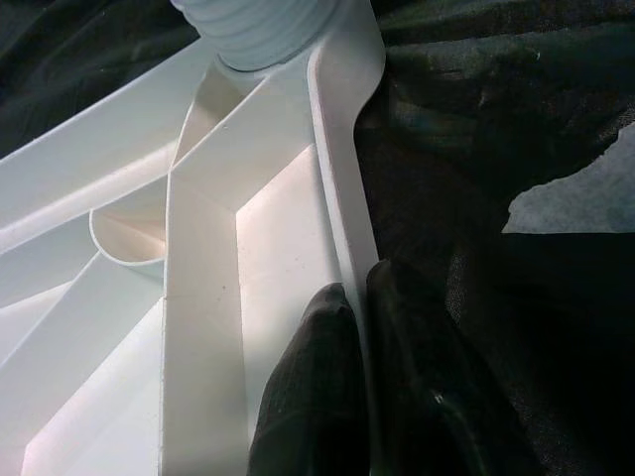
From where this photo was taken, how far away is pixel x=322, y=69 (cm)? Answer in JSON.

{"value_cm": 12.0}

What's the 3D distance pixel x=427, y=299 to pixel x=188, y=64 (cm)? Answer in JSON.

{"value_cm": 13.8}

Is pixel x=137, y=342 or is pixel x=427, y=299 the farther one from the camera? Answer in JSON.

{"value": "pixel x=137, y=342"}

